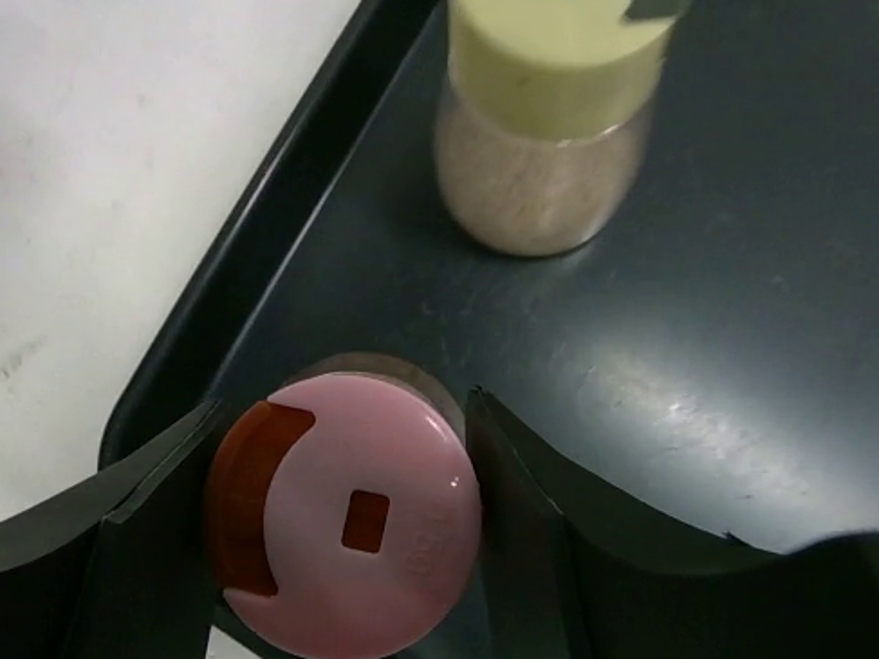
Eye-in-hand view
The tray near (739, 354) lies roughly 137 mm from the fingertips.
